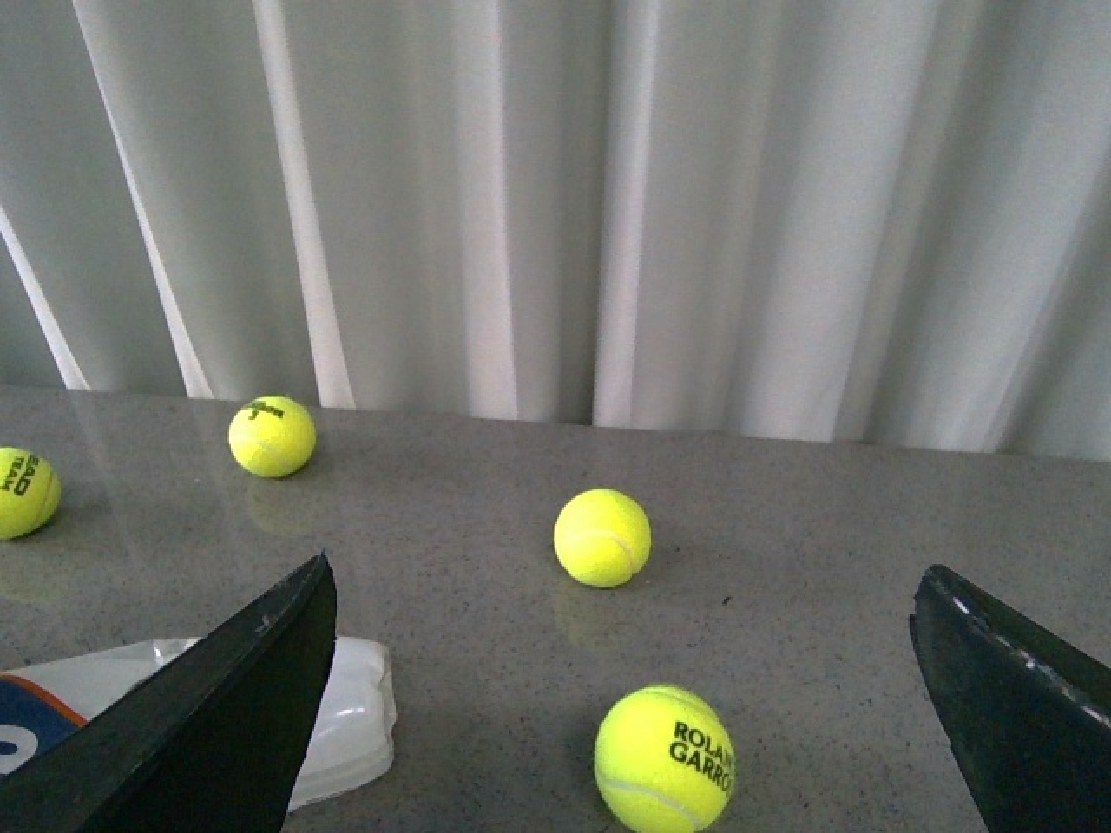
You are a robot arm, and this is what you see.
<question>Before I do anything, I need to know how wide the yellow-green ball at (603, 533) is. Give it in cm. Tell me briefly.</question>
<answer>The real width of the yellow-green ball at (603, 533) is roughly 6.4 cm.</answer>
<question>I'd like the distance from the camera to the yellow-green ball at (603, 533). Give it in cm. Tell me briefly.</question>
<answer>The z-distance from the camera to the yellow-green ball at (603, 533) is 45.2 cm.</answer>
